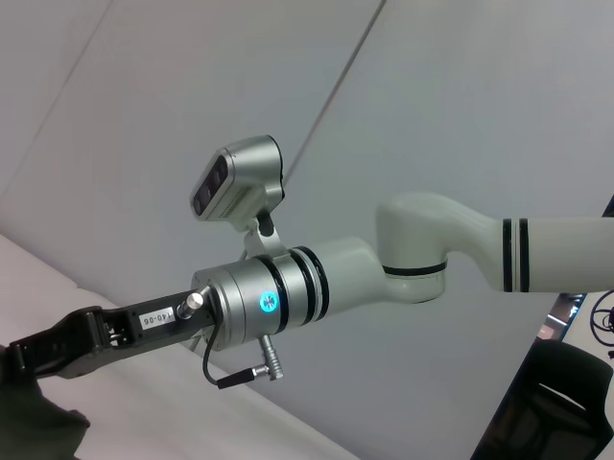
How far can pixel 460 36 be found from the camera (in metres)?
0.84

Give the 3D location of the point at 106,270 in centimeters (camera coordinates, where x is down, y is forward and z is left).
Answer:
(5.5, 88.3, 29.2)

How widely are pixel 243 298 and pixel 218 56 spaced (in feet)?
1.84

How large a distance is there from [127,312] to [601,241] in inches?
14.69

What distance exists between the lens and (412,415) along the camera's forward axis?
800 millimetres

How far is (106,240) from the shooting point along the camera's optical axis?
88.8 cm

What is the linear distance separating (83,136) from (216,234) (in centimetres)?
26.5

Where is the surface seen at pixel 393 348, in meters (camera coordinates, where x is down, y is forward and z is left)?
(0.159, 0.811, -0.129)

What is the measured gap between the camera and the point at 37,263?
34.17 inches

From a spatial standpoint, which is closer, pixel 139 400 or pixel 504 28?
pixel 139 400

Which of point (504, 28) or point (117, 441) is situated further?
point (504, 28)

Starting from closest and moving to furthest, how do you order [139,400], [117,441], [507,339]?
[117,441]
[139,400]
[507,339]

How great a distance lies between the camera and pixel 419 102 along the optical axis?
83.2 centimetres

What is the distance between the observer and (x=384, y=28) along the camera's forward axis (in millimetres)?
852

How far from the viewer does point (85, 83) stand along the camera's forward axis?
91.8 centimetres

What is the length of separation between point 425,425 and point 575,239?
1.348 ft

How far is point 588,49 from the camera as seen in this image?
0.81 m

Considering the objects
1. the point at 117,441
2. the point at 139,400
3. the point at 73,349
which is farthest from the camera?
the point at 139,400

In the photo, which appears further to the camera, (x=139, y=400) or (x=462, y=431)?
(x=462, y=431)

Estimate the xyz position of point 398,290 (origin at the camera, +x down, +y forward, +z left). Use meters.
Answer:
(0.048, 0.493, -0.083)

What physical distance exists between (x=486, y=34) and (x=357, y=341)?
0.47 metres

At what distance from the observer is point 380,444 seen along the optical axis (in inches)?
31.61

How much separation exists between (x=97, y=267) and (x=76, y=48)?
349 millimetres
